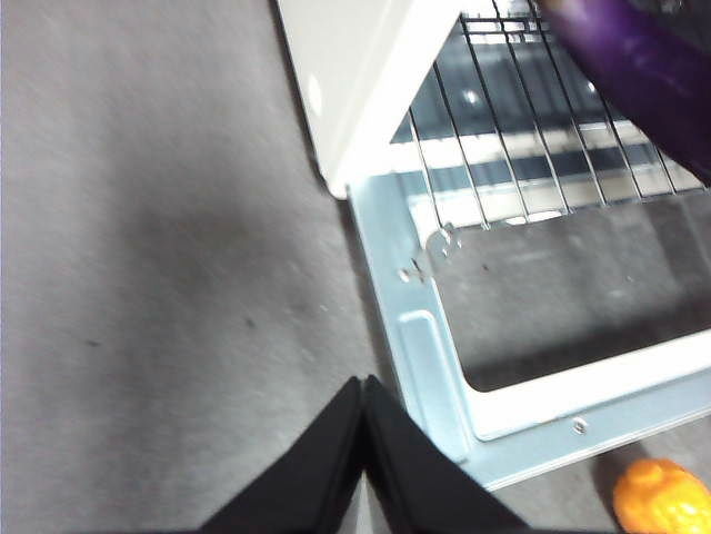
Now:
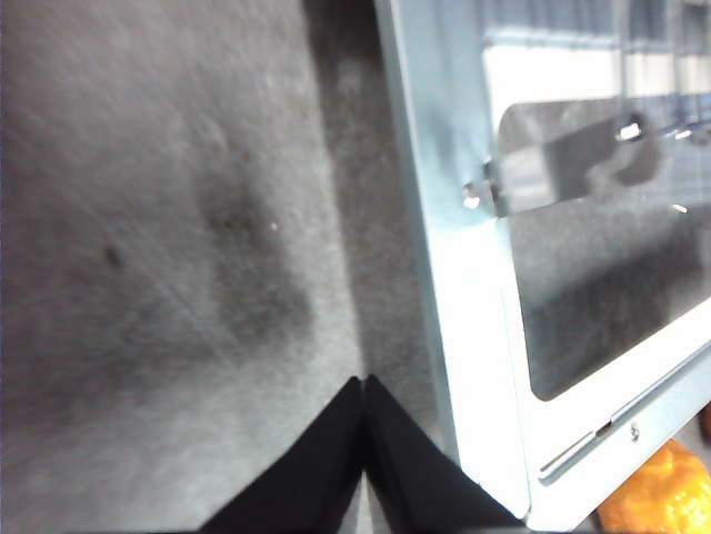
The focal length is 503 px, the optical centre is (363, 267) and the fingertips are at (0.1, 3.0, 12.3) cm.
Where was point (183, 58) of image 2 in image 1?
[278, 236]
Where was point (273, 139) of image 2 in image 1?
[323, 267]
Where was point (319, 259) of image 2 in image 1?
[350, 324]
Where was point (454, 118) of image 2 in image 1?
[389, 242]
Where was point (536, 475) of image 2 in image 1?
[475, 437]
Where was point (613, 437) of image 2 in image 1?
[558, 427]
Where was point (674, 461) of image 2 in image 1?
[662, 473]
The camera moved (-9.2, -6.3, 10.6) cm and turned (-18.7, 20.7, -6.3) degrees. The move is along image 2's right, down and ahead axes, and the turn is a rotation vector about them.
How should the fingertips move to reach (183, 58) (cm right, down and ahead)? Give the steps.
Match in image 1: (278, 236)
Lens distortion: small
Without the rotation = (278, 236) rotated by (18.7, -20.7, 6.3) degrees = (65, 18)
Parallax in x = 65 - 183 = -118 px
Pixels from centre = 65 - 363 = -298 px
Depth = (focal length * move right - pixels from centre * move ahead) / parallax = (503 * (-9.2) - (-298) * 10.6) / (-118) = (-4627.6 - (-3158.8)) / (-118) = -1468.8 / (-118) = 12.4 cm
Right of the camera = (x - centre x) * depth / focal length = (183 - 363) * 12.4 / 503 = -4.4 cm
Down from the camera = (y - centre y) * depth / focal length = (58 - 267) * 12.4 / 503 = -5.2 cm
From the fingertips = (right, down, depth) - fingertips = (-4.4, -5.2, 12.4) - (0.1, 3.0, 12.3) = (-4.5, -8.2, 0.1) cm
Between the fingers? no
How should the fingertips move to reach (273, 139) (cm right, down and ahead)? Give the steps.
Match in image 1: (323, 267)
Lens distortion: small
Without the rotation = (323, 267) rotated by (18.7, -20.7, 6.3) degrees = (126, 69)
Parallax in x = 126 - 273 = -147 px
Pixels from centre = 126 - 363 = -237 px
Depth = (focal length * move right - pixels from centre * move ahead) / parallax = (503 * (-9.2) - (-237) * 10.6) / (-147) = (-4627.6 - (-2512.2)) / (-147) = -2115.4 / (-147) = 14.4 cm
Right of the camera = (x - centre x) * depth / focal length = (273 - 363) * 14.4 / 503 = -2.6 cm
Down from the camera = (y - centre y) * depth / focal length = (139 - 267) * 14.4 / 503 = -3.7 cm
From the fingertips = (right, down, depth) - fingertips = (-2.6, -3.7, 14.4) - (0.1, 3.0, 12.3) = (-2.7, -6.7, 2.1) cm
Between the fingers? no
